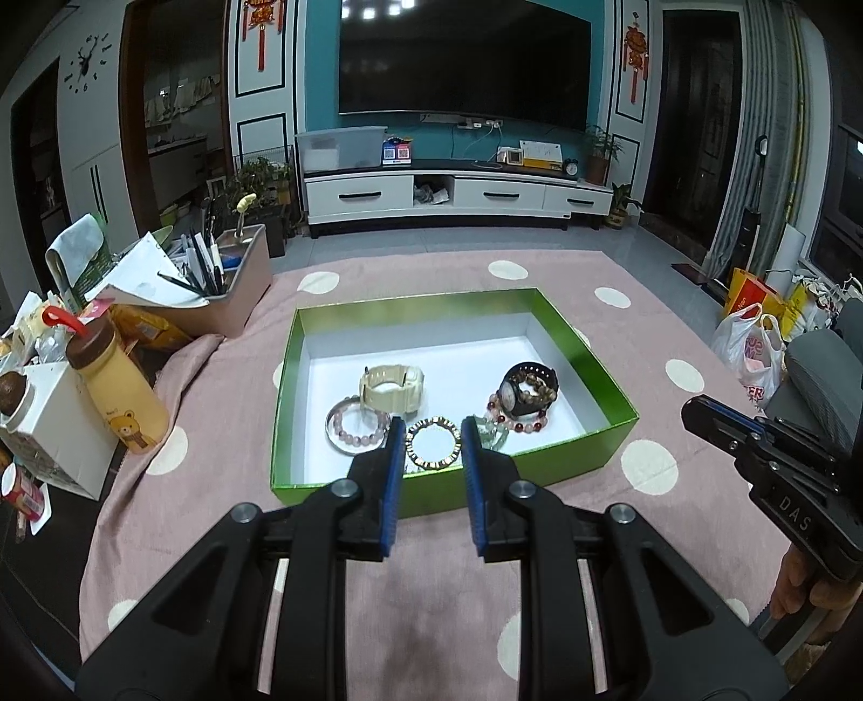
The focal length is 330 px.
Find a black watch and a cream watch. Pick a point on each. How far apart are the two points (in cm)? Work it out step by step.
Black watch: at (516, 403), depth ≈ 30.0 cm
Cream watch: at (394, 400), depth ≈ 28.7 cm
Offset in the image plane ≈ 11.3 cm
Depth offset = 30.0 - 28.7 = 1.3 cm
Distance = √(offset in the image plane² + depth offset²) = √(11.3² + 1.3²) = 11.4 cm
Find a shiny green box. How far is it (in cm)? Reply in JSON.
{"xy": [426, 493], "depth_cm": 20.9}
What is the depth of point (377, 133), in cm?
149.4
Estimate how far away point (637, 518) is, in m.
0.06
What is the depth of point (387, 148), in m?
1.64
